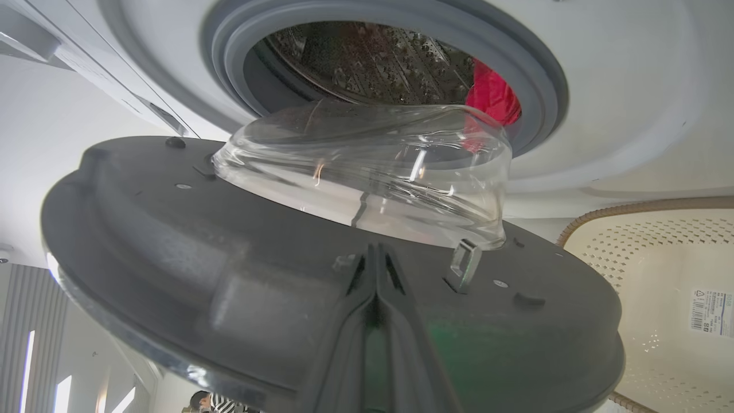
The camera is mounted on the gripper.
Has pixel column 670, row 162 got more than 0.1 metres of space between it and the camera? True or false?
true

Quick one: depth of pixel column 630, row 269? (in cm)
About 34.8 centimetres.

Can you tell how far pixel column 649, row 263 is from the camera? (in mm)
That's 340 millimetres.

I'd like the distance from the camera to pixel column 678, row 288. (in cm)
Roughly 33.9 centimetres from the viewpoint.

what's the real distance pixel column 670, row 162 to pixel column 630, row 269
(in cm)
Close to 16.6 centimetres.

